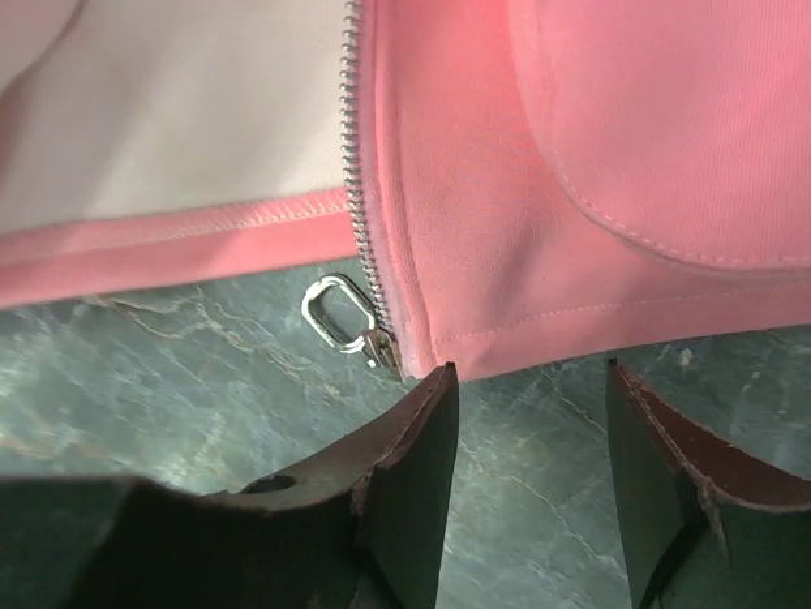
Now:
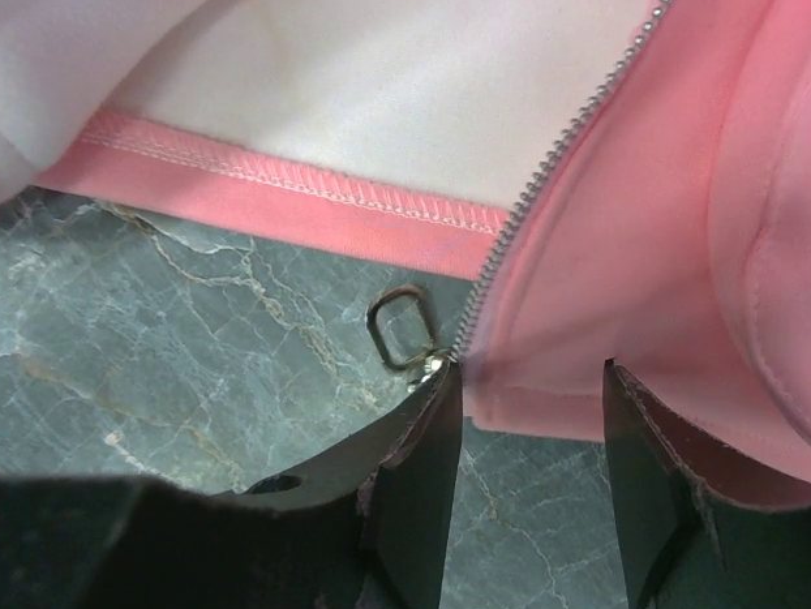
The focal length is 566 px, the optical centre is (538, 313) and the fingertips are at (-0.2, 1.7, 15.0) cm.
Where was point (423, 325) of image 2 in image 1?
[360, 310]
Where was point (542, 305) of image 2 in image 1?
[432, 251]
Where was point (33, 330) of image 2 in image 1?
[77, 420]
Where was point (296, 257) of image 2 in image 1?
[234, 289]
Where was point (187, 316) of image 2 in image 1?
[174, 369]
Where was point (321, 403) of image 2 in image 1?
[297, 409]
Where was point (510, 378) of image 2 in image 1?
[439, 331]
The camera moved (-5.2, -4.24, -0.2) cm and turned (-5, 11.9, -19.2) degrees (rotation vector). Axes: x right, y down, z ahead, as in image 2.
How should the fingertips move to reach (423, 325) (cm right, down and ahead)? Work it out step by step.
In image 1: (360, 310)
Lens distortion: small
Corrected for the turn = (360, 310) rotated by (5, -11.9, 19.2) degrees = (241, 173)
Shift in x = 241 - 423 = -182 px
Pixels from centre = 241 - 538 = -297 px
Depth = (focal length * move right - pixels from centre * move ahead) / shift = (566 * (-5.2) - (-297) * (-0.2)) / (-182) = (-2943.2 - 59.4) / (-182) = -3002.6 / (-182) = 16.5 cm
Right of the camera = (x - centre x) * depth / focal length = (423 - 538) * 16.5 / 566 = -3.4 cm
Down from the camera = (y - centre y) * depth / focal length = (325 - 313) * 16.5 / 566 = 0.3 cm
Offset = (right, down, depth) - fingertips = (-3.4, 0.3, 16.5) - (-0.2, 1.7, 15.0) = (-3.2, -1.4, 1.5) cm
Is that point where the fingertips would close? no
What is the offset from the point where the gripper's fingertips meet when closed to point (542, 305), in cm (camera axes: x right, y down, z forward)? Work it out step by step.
In image 1: (432, 251)
Lens distortion: small
Corrected for the turn = (432, 251) rotated by (5, -11.9, 19.2) degrees = (341, 141)
Shift in x = 341 - 542 = -201 px
Pixels from centre = 341 - 538 = -197 px
Depth = (focal length * move right - pixels from centre * move ahead) / shift = (566 * (-5.2) - (-197) * (-0.2)) / (-201) = (-2943.2 - 39.4) / (-201) = -2982.6 / (-201) = 14.8 cm
Right of the camera = (x - centre x) * depth / focal length = (542 - 538) * 14.8 / 566 = 0.1 cm
Down from the camera = (y - centre y) * depth / focal length = (305 - 313) * 14.8 / 566 = -0.2 cm
Offset = (right, down, depth) - fingertips = (0.1, -0.2, 14.8) - (-0.2, 1.7, 15.0) = (0.3, -1.9, -0.2) cm
Is that point where the fingertips would close? maybe
